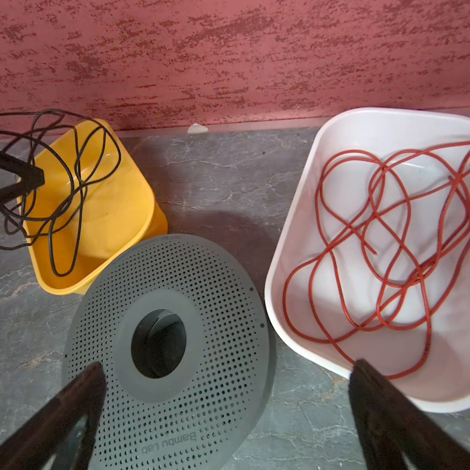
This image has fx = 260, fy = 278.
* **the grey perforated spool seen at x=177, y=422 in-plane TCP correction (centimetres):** left: 3.5, then down: 13.6
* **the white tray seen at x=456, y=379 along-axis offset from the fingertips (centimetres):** 6.4
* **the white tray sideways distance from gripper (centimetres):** right: 17.5
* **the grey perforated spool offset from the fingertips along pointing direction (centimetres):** 6.1
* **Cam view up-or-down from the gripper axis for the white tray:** down
